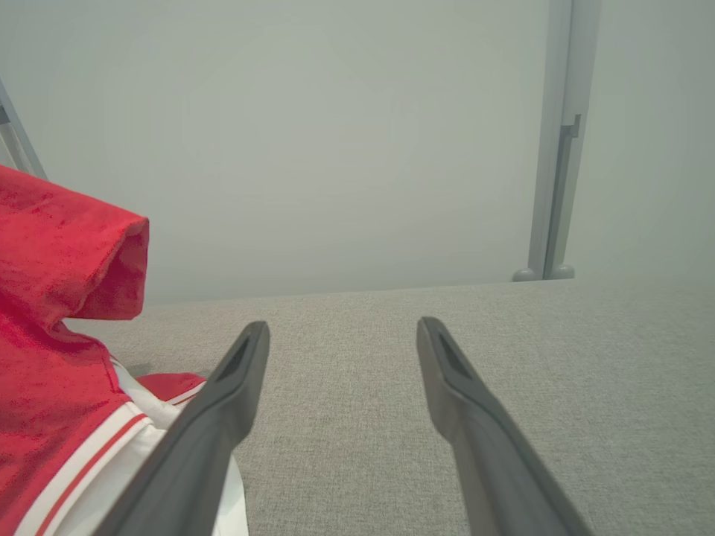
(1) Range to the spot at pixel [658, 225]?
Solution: 63.6 cm or so.
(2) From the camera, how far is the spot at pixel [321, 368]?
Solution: Roughly 30.6 cm.
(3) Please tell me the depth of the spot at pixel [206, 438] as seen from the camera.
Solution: That's 6.6 cm.
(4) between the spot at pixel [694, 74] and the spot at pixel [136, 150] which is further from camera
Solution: Farther: the spot at pixel [136, 150]
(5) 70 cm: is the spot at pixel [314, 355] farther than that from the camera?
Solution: no
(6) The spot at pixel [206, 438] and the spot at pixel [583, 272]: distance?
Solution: Estimated: 76.2 cm.
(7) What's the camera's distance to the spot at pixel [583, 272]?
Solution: That's 69.0 cm.
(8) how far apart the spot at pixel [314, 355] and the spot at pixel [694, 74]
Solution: I get 64.8 cm.
